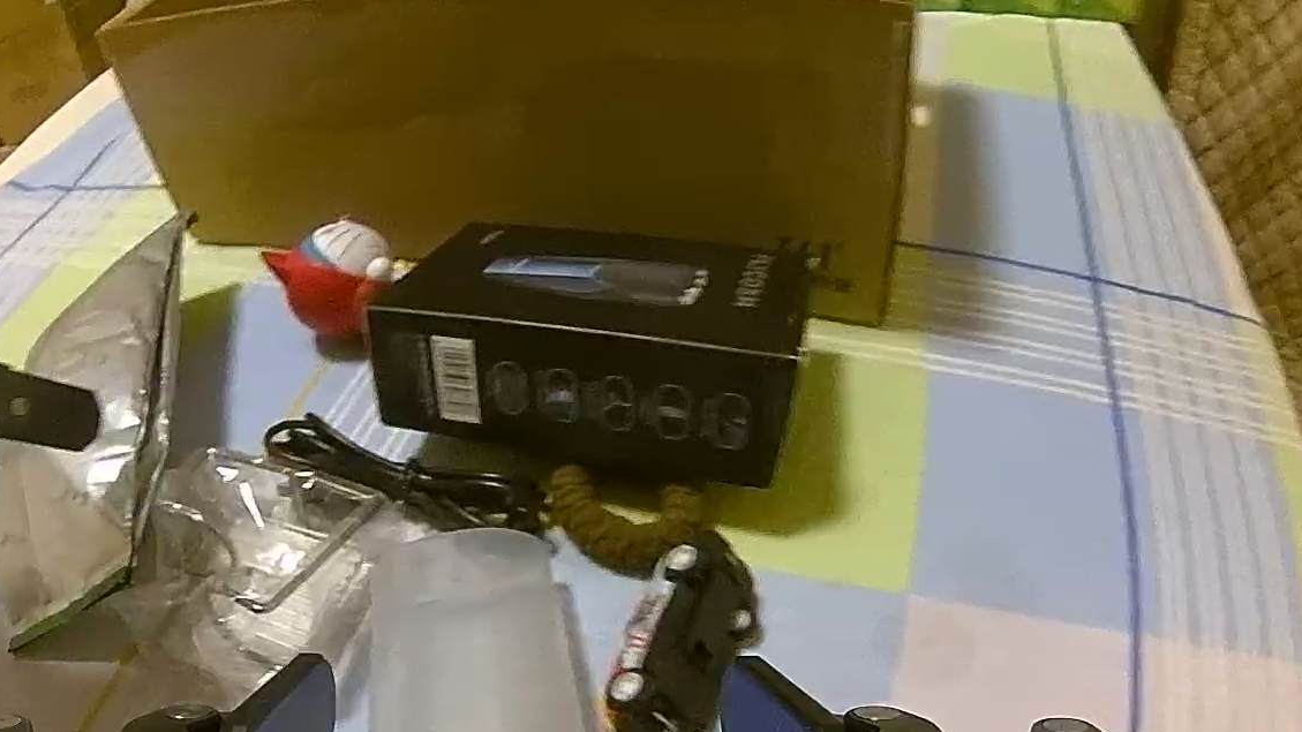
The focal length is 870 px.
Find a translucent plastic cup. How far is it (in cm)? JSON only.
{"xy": [474, 701], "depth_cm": 20.2}
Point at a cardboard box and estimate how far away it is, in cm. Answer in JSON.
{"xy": [398, 55], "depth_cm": 27.9}
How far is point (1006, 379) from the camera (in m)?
0.275
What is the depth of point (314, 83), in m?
0.301
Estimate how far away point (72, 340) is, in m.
0.295
